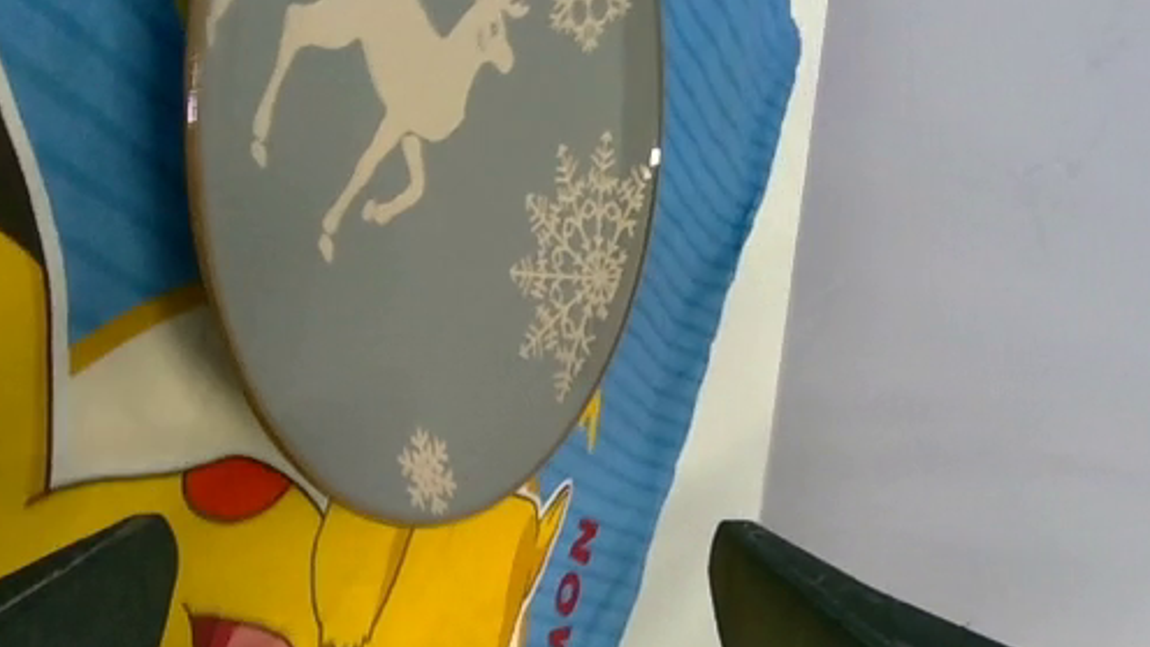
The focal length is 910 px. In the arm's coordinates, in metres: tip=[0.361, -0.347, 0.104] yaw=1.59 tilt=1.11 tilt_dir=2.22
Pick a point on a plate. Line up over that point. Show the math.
Plate: pixel (425, 70)
Spot straight below the gripper: (143, 452)
Gap right in the image ≈ 0.086 m
Gap up in the image ≈ 0.076 m
Image right, in the arm's axes = (cos(yaw), sin(yaw)) = (cos(1.59), sin(1.59)) = (-0.019, 1.000)
Image up, in the arm's axes = (-sin(yaw), cos(yaw)) = (-1.000, -0.019)
Move = gap right · image right + gap up · image up = 0.086 · (-0.019, 1.000) + 0.076 · (-1.000, -0.019) = (-0.078, 0.085) m
Target = tip + move = (0.361, -0.347) + (-0.078, 0.085) = (0.283, -0.262) m
Distance to move = √((-0.078)² + 0.085²) = 0.115 m
Lined up before the move (within 0.02 m)? 0.115 ≥ 0.02, so no
